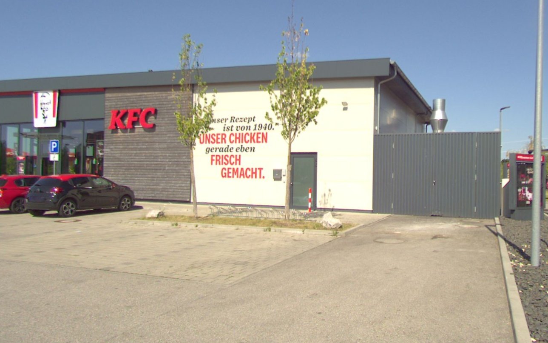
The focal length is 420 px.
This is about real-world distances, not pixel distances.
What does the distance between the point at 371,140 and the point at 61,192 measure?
36.8 ft

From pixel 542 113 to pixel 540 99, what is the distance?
23 centimetres

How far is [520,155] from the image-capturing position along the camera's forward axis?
13603 mm

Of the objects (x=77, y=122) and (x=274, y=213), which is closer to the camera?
(x=274, y=213)

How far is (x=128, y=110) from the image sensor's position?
21726 mm

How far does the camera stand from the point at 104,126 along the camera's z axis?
22495mm

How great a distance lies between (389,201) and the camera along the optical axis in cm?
1577

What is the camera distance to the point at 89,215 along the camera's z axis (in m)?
16.4

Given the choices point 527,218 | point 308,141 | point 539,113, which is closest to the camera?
point 539,113

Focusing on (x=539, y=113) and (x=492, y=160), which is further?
(x=492, y=160)

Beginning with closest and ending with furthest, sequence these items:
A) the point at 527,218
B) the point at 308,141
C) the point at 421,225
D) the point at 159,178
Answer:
the point at 421,225 < the point at 527,218 < the point at 308,141 < the point at 159,178

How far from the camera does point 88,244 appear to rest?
9960 mm

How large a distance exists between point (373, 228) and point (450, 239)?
257cm

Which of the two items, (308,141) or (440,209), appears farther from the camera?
(308,141)

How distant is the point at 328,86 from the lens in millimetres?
16967

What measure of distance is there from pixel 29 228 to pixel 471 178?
557 inches

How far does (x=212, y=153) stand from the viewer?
19.5 metres

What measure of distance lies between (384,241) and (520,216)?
6998 mm

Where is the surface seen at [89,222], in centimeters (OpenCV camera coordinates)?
(-580, 158, 1418)

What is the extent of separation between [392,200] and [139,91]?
43.8 feet

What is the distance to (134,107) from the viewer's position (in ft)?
71.2

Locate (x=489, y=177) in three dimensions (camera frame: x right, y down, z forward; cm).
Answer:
(754, 19, 1416)

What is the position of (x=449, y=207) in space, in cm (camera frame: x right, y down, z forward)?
(631, 125, 1473)
